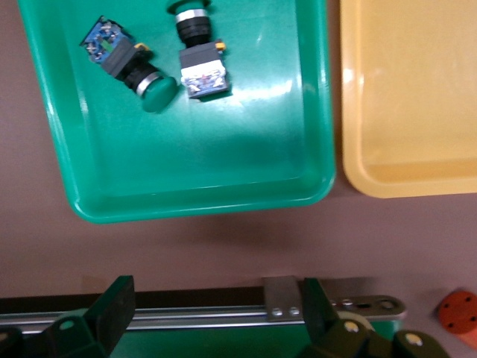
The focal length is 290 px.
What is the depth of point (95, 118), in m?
0.281
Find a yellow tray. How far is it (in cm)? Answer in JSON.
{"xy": [410, 50], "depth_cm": 24.9}
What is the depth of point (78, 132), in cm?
27.7
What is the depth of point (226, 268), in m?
0.306
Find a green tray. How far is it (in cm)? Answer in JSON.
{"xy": [250, 149], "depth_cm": 27.8}
